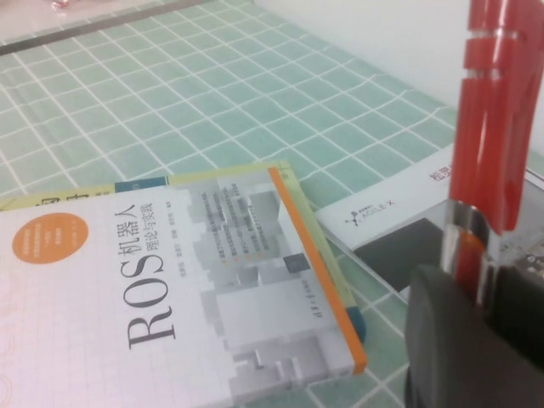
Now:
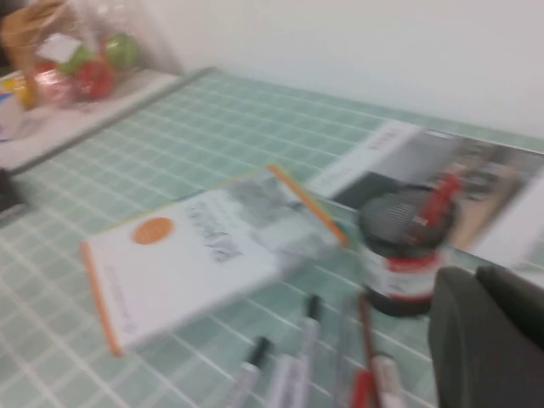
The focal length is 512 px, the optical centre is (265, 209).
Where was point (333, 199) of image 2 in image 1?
[359, 254]
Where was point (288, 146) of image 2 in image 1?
[311, 137]
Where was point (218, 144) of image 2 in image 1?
[214, 103]
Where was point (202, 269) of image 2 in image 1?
[100, 350]
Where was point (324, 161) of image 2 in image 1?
[357, 178]
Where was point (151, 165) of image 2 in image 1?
[110, 110]
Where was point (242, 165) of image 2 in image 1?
[237, 148]
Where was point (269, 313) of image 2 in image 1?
out of view
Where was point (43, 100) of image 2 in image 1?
out of view
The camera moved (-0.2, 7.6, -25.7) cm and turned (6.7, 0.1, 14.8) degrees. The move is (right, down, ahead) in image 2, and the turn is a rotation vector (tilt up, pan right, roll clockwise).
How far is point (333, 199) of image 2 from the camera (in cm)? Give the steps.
Match in image 1: (359, 254)
Lens distortion: small
Corrected for the turn = (359, 254) rotated by (-6.7, -0.1, -14.8) degrees = (376, 289)
Shift in y = 289 − 199 = 90 px
Pixels from centre = 289 − 209 = 80 px
Depth = (focal length × move down − pixels from centre × move ahead) ÷ shift = (512 × 7.6 − 80 × (-25.7)) ÷ 90 = (3891.2 − (-2056)) ÷ 90 = 5947.2 ÷ 90 = 66.1 cm
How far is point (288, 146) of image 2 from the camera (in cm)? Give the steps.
Match in image 1: (311, 137)
Lens distortion: small
Corrected for the turn = (311, 137) rotated by (-6.7, -0.1, -14.8) degrees = (298, 188)
Shift in y = 188 − 146 = 42 px
Pixels from centre = 188 − 209 = -21 px
Depth = (focal length × move down − pixels from centre × move ahead) ÷ shift = (512 × 7.6 − (-21) × (-25.7)) ÷ 42 = (3891.2 − 539.7) ÷ 42 = 3351.5 ÷ 42 = 79.8 cm
